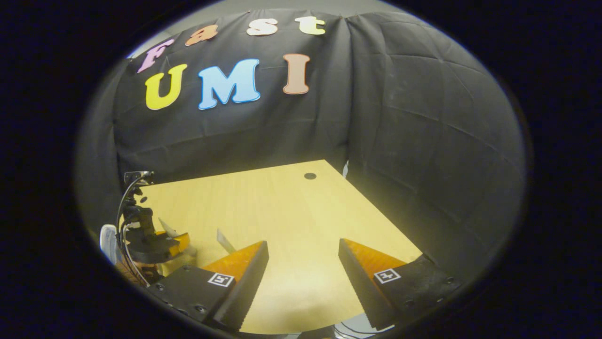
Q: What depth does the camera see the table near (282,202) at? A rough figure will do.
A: 494 mm.
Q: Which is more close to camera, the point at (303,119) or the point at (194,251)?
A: The point at (194,251).
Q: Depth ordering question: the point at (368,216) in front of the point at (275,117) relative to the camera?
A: Yep.
